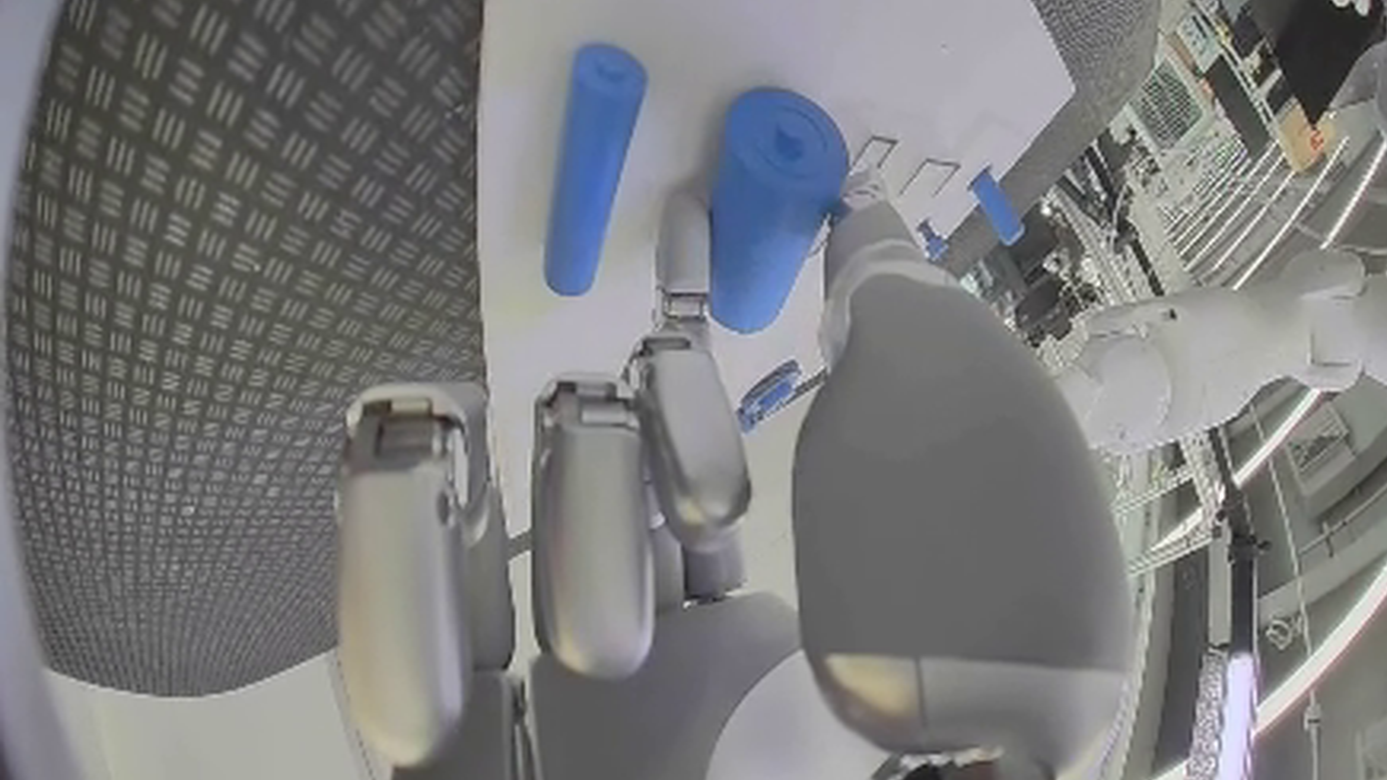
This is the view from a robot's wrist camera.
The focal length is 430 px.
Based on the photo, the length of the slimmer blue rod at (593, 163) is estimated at 5 cm.
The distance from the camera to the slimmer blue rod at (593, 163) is 8 cm.
